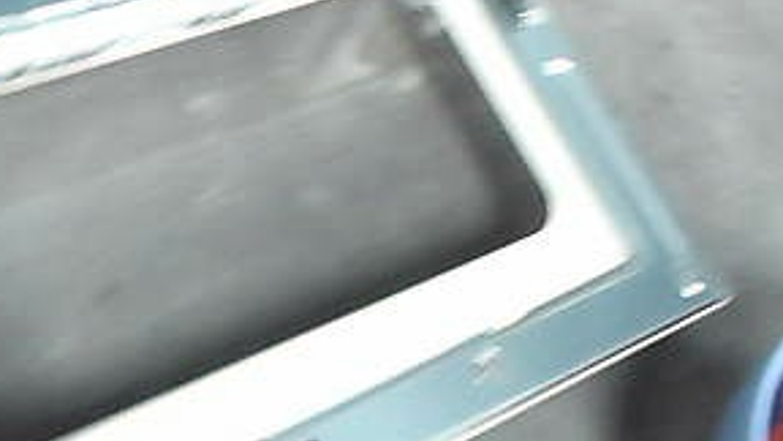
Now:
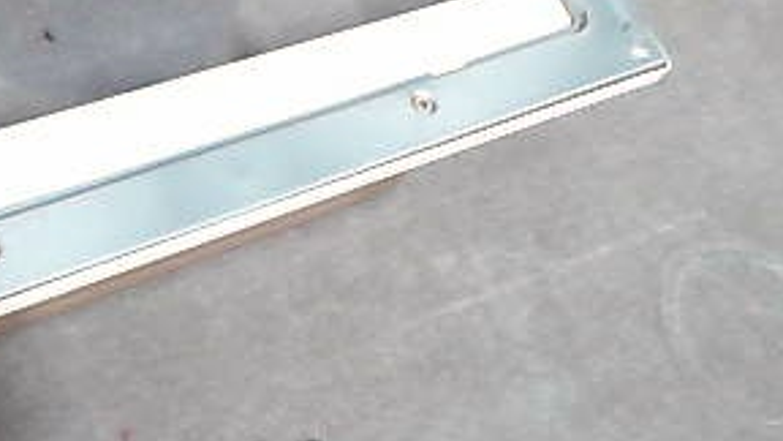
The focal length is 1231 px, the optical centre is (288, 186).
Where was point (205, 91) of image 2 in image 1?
[273, 372]
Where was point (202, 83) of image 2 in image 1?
[270, 364]
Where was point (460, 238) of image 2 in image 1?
out of view
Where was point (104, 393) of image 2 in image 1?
out of view
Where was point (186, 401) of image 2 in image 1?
out of view
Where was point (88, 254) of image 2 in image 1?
out of view
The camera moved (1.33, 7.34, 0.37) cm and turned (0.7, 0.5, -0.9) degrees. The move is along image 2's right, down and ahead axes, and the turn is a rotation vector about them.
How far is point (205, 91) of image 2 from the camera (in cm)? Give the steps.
In image 1: (273, 372)
Lens distortion: small
Without the rotation = (273, 372) rotated by (-0.7, -0.5, 0.9) degrees = (259, 387)
Disparity in y = 387 - 91 = 296 px
Pixels from centre = 387 - 186 = 201 px
Depth = (focal length * move down - pixels from centre * move ahead) / disparity = (1231 * 7.34 - 201 * 0.37) / 296 = (9035.54 - 74.37) / 296 = 8961.17 / 296 = 30.3 cm
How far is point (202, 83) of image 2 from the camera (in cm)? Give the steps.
In image 1: (270, 364)
Lens distortion: small
Without the rotation = (270, 364) rotated by (-0.7, -0.5, 0.9) degrees = (256, 379)
Disparity in y = 379 - 83 = 296 px
Pixels from centre = 379 - 186 = 193 px
Depth = (focal length * move down - pixels from centre * move ahead) / disparity = (1231 * 7.34 - 193 * 0.37) / 296 = (9035.54 - 71.41) / 296 = 8964.13 / 296 = 30.3 cm
